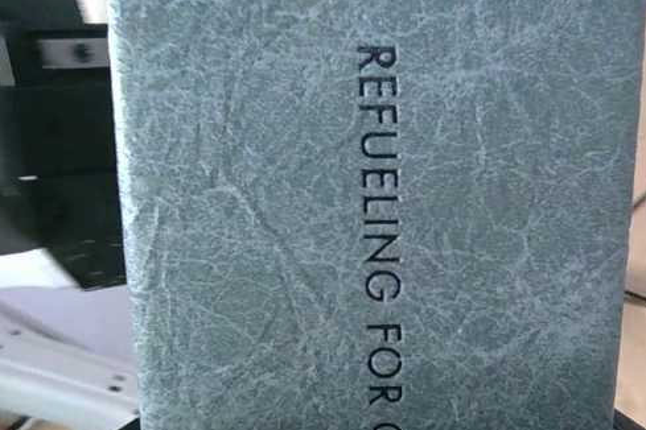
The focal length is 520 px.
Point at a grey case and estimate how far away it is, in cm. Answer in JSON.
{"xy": [375, 127], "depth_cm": 6.7}
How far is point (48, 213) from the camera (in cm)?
15.8
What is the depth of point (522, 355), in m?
0.07
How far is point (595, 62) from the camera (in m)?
0.07
